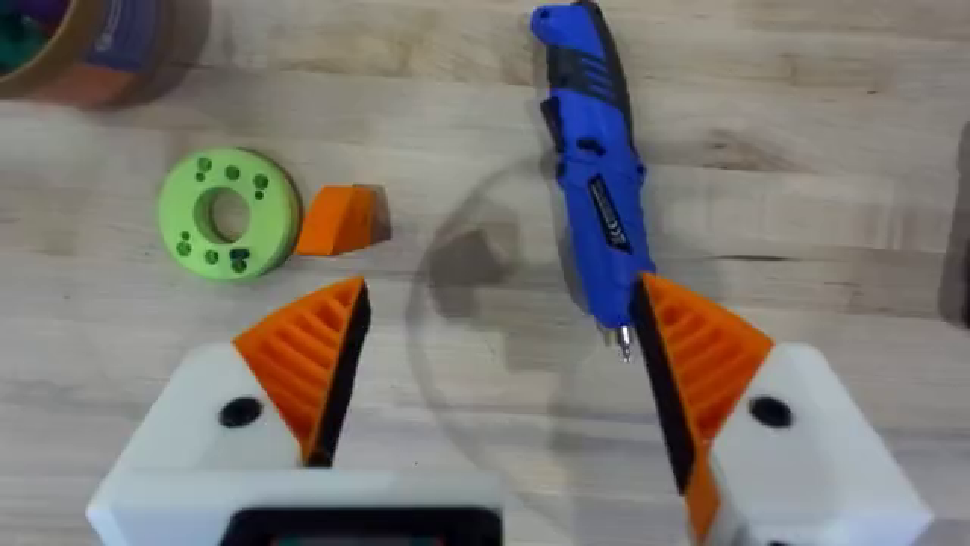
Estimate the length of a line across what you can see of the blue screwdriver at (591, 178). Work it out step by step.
Physical size ≈ 5.5 cm
Opposite edges: (558, 184), (644, 170)
Size in pixels = √((644 − 558)² + (184 − 170)²) = 87 px
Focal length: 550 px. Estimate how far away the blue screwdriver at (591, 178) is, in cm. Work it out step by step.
Distance from the camera = focal length × physical size ÷ size in pixels = 550 × 5.5 ÷ 87 = 34.8 cm
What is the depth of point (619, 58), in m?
0.342
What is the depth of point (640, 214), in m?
0.343
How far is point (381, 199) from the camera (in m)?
0.379
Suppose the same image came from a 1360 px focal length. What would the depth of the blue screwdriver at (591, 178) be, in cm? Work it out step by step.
Distance from the camera = focal length × physical size ÷ size in pixels = 1360 × 5.5 ÷ 87 = 86.0 cm
